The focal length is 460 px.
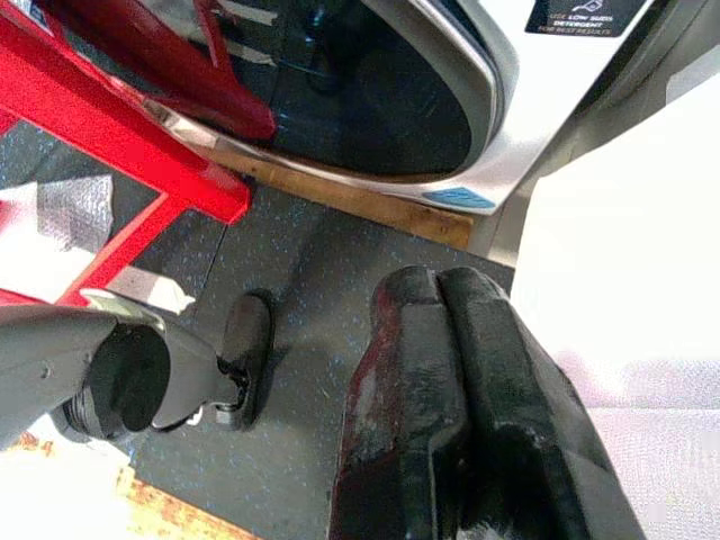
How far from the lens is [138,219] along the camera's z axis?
0.565m

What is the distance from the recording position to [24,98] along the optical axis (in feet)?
1.270

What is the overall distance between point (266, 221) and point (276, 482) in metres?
0.380

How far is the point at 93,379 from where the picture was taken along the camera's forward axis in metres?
0.279

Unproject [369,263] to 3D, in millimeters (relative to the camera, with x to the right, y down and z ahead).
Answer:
(11, 0, 662)

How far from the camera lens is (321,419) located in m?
0.642

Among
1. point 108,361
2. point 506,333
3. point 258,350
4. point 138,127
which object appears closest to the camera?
point 506,333

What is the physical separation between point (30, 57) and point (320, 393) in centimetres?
49.6

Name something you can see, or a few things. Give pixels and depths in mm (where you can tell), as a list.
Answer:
- washer door [371, 101]
- floor [305, 293]: 668 mm

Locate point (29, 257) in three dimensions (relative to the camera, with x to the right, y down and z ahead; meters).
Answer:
(-0.549, -0.011, 0.743)

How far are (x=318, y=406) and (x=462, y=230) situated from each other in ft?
1.116

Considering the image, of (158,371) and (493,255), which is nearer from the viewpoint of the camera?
(158,371)

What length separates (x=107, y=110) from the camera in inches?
17.51

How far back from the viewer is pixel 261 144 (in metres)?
0.660

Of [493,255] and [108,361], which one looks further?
[493,255]

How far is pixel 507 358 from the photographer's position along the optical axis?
6.2 cm

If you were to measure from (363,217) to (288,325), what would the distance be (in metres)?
0.194

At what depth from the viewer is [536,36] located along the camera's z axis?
25.5 cm
